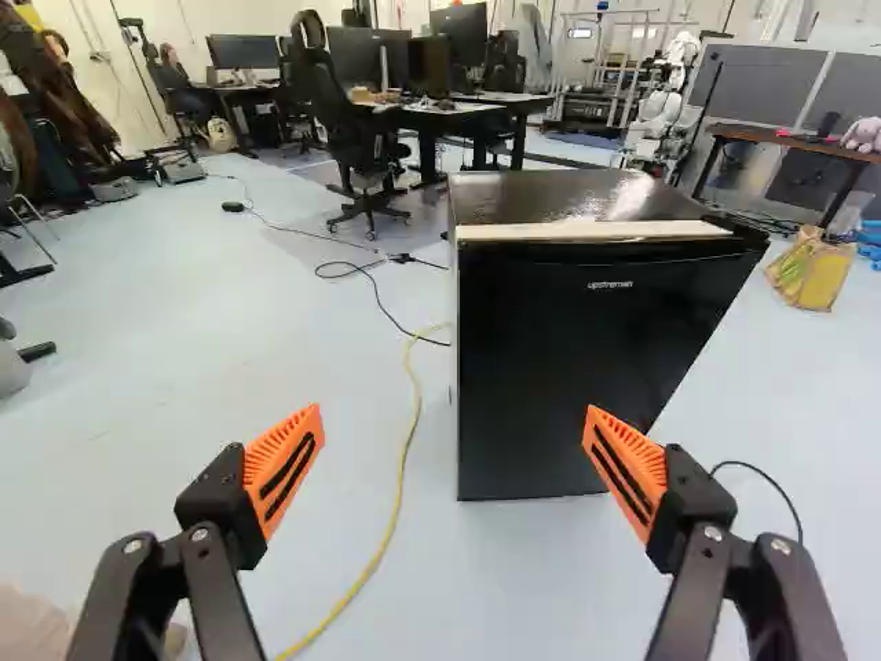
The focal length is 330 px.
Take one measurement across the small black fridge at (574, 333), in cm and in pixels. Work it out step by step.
Physical size ≈ 45.7 cm
Edge pixels: (456, 336), (713, 330)
Size in pixels = √((713 - 456)² + (336 - 330)²) = 257 px
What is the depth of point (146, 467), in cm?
104.7
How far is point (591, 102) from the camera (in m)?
5.31
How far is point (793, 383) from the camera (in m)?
1.34
